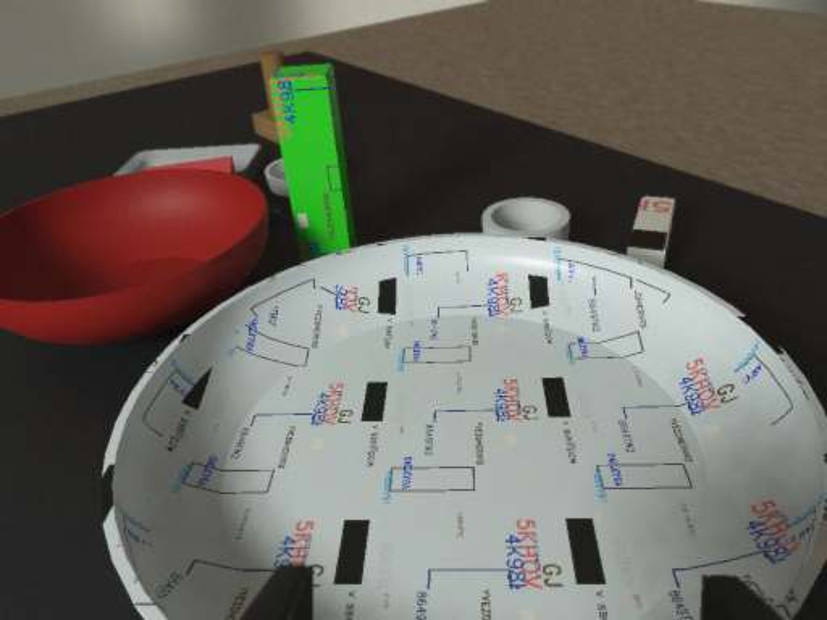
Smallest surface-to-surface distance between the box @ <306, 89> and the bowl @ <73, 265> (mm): 12
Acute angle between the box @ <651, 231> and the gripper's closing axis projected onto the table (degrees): 71
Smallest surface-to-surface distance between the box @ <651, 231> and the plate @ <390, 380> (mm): 30
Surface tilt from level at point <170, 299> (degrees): 79
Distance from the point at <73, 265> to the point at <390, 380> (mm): 212
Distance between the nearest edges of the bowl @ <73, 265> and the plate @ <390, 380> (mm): 10
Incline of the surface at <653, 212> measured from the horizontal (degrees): 0
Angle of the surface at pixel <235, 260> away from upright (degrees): 7
